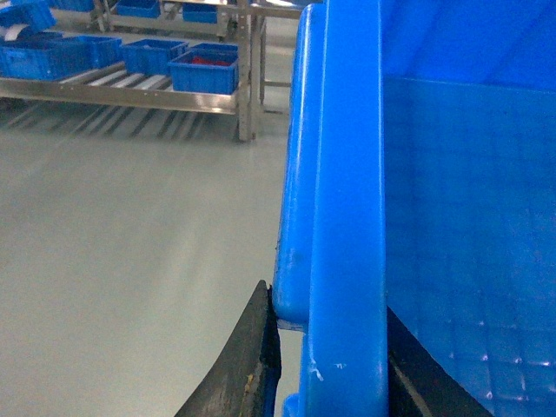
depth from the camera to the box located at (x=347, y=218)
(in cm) 7.4 centimetres
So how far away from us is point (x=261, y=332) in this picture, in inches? 3.1 inches
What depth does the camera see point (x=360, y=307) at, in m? 0.068 metres
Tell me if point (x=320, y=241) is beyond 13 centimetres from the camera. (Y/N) N
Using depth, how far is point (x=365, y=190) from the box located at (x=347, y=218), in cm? 0.7 centimetres
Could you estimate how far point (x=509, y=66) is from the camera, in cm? 24.6 centimetres
